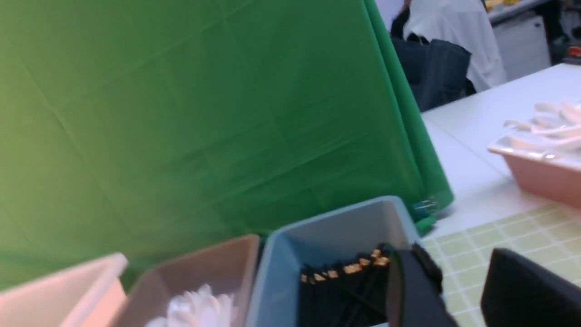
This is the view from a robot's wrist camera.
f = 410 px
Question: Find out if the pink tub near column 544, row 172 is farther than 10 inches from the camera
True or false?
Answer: True.

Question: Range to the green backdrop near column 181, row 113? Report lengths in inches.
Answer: 26.5 inches.

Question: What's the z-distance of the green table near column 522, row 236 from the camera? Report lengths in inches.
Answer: 24.1 inches.

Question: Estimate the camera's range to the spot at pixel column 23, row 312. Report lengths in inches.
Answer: 30.0 inches.

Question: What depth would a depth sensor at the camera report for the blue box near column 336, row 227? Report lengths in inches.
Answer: 27.0 inches.

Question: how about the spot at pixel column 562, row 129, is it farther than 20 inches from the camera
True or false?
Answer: True.

